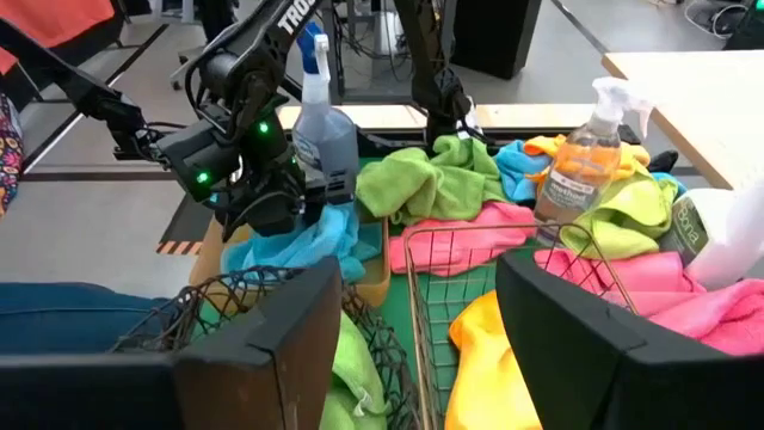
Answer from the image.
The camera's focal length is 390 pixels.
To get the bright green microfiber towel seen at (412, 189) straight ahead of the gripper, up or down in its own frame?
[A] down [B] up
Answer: [A]
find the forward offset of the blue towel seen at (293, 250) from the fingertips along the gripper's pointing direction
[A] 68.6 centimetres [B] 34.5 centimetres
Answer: [B]
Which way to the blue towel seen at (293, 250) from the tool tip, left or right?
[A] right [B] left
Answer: [B]
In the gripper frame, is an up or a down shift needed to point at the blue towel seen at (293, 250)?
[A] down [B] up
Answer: [A]
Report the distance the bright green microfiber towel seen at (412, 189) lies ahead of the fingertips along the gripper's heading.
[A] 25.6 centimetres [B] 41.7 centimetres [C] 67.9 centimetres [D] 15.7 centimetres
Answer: [B]
